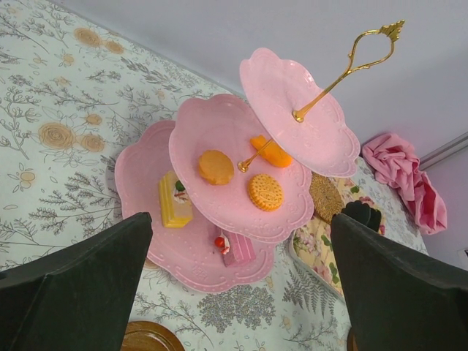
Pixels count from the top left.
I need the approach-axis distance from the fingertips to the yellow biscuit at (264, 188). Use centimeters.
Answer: 14.9 centimeters
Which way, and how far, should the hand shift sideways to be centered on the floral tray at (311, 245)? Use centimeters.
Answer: right 11.6 centimeters
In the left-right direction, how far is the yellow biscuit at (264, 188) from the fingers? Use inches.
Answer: right 0.9 inches
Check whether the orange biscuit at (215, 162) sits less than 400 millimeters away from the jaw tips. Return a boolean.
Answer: true
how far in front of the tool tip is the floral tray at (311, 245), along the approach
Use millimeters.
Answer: 181 millimeters
